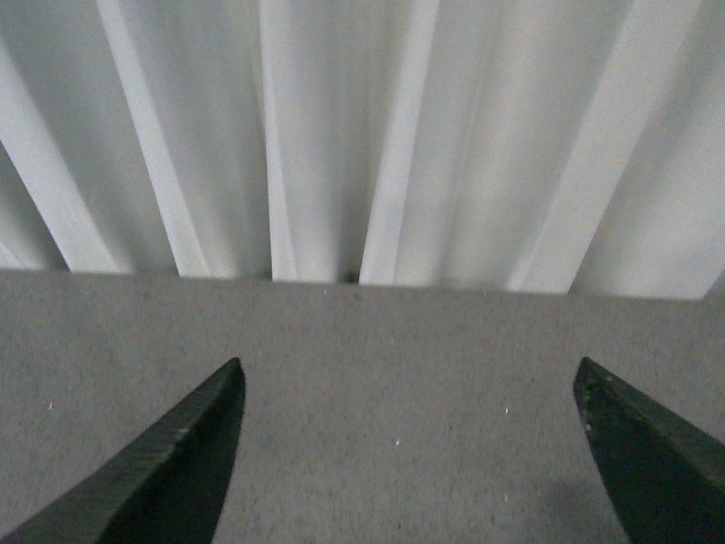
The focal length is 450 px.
Distance from camera: which is greater, point 517,221 or point 442,415? point 517,221
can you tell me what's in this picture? two dark gripper fingers reach in over a bare grey speckled surface, with a pale curtain hanging along the back.
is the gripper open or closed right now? it's open
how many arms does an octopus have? an octopus has eight arms.
which is deeper the white curtain seen at 340,136 or point 43,243 point 43,243
what is distance of point 342,32 to the camera
Give it in centimeters. A rough figure will do. Don't use digits. forty-two centimetres
What is the depth value of point 86,272 in centimeters? A rough figure will do. Don't use digits. sixty-three centimetres
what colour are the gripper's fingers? black
